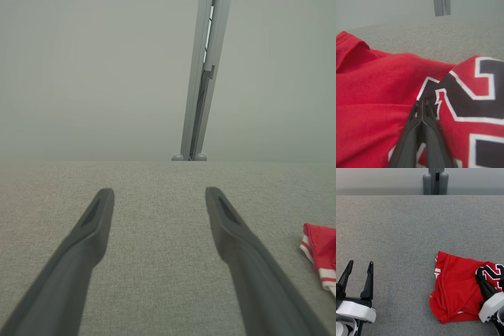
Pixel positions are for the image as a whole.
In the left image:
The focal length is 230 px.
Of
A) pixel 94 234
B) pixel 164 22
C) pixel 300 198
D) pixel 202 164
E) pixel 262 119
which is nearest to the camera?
pixel 94 234

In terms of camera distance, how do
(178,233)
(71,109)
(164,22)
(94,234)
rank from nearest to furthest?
(94,234) → (178,233) → (164,22) → (71,109)

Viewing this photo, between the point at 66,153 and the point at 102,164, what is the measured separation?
363 millimetres

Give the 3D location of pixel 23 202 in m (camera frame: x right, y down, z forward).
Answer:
(-0.193, 0.046, 0.296)

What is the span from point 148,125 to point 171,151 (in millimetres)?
117

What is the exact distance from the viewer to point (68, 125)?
66.8 cm

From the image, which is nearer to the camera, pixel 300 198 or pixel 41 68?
pixel 300 198

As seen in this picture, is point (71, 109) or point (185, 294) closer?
point (185, 294)

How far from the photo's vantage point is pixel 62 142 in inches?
27.34

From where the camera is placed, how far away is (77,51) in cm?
57.4

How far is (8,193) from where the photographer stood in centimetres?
31.3

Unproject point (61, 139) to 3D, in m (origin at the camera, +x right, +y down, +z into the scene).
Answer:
(-0.323, -0.085, 0.689)

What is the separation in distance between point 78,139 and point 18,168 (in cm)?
32.1

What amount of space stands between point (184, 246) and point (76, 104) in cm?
54.8

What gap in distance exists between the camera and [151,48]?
0.588 metres

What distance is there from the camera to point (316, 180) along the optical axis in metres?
0.407

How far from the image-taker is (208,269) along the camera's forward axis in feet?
0.728

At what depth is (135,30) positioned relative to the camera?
1.850 ft

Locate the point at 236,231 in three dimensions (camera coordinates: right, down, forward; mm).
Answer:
(23, 22, 77)

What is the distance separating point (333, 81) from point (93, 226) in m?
0.826

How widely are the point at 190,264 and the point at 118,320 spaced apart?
0.274 ft

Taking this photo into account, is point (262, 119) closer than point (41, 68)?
No

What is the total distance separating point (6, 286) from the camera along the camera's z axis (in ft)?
0.631
